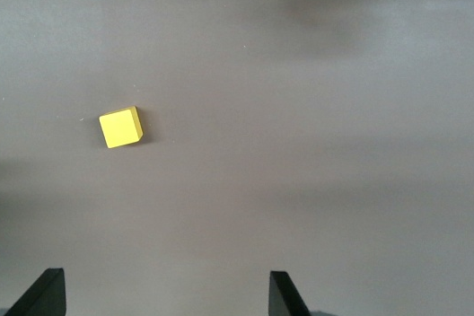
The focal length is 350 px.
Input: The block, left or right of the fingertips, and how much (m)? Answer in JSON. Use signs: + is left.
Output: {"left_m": 0.093}
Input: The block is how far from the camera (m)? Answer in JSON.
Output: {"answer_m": 0.514}
